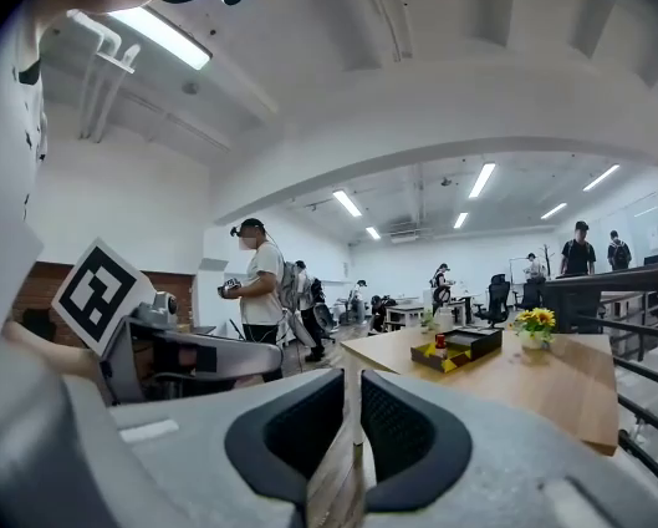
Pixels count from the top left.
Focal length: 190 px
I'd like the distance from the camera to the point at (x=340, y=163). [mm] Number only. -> 1610
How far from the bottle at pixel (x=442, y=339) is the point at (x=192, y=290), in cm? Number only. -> 294.0
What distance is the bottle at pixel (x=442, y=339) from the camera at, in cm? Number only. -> 60.6
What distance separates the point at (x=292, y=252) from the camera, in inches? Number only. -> 174.3
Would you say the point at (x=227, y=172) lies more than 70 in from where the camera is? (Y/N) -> Y
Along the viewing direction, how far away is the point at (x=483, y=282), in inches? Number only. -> 168.5
